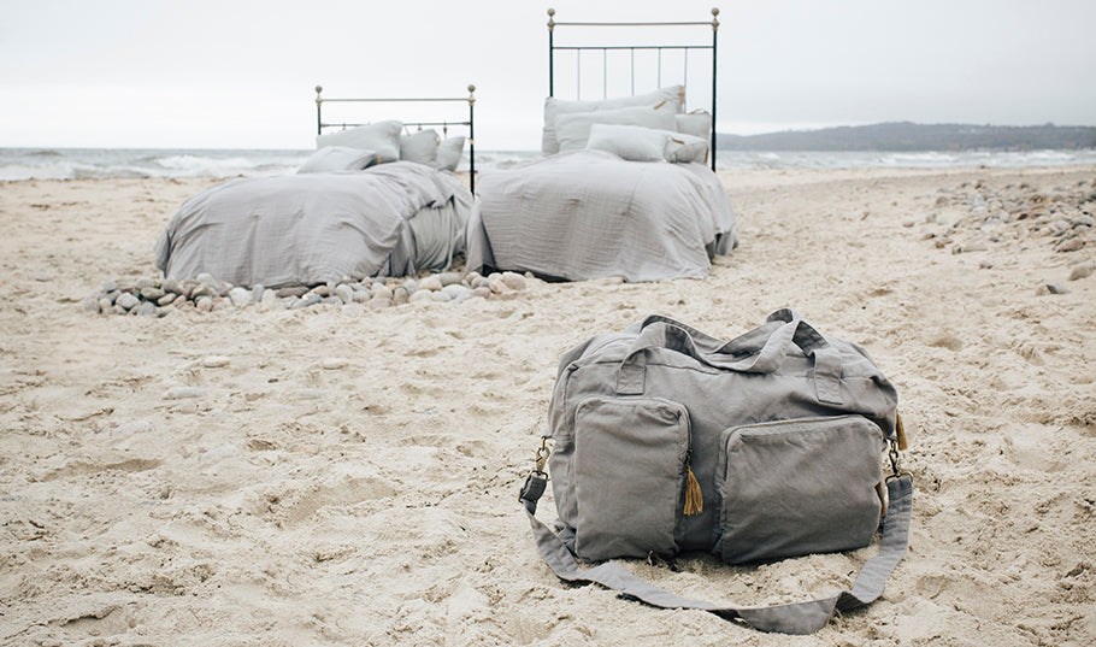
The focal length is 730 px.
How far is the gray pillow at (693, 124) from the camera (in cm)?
521.1
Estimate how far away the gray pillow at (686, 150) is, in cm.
454.3
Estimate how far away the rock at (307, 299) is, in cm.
305.0
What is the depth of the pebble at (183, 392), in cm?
201.6
